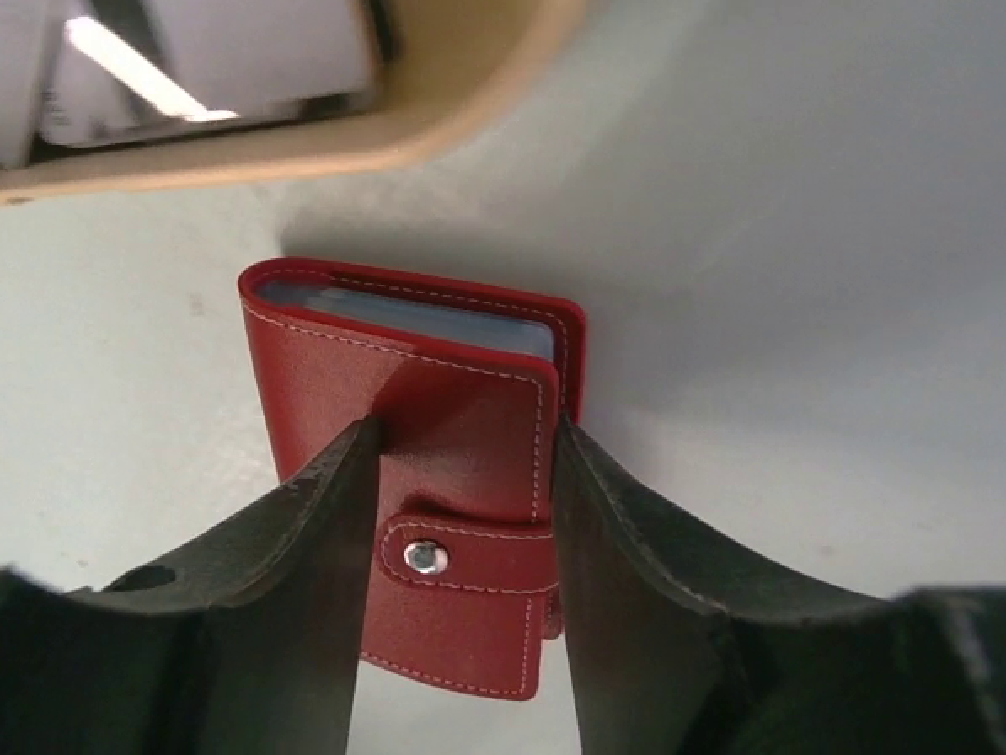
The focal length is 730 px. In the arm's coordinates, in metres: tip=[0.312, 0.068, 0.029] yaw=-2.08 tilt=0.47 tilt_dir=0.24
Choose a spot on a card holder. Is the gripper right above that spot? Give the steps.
Card holder: pixel (425, 369)
Going straight down, the gripper lands at: (463, 433)
Offset right in the picture ≈ -0.007 m
Offset up in the picture ≈ 0.016 m
Picture right, in the arm's axes = (cos(yaw), sin(yaw)) = (cos(-2.08), sin(-2.08)) = (-0.487, -0.873)
Picture up, in the arm's axes = (-sin(yaw), cos(yaw)) = (0.873, -0.487)
Move = offset right · picture right + offset up · picture up = -0.007 · (-0.487, -0.873) + 0.016 · (0.873, -0.487) = (0.017, -0.002) m
Goal = tip + move = (0.312, 0.068) + (0.017, -0.002) = (0.329, 0.066) m
Distance to move = √(0.017² + (-0.002)²) = 0.017 m
Lined up (within 0.02 m)? 0.017 < 0.02, so yes
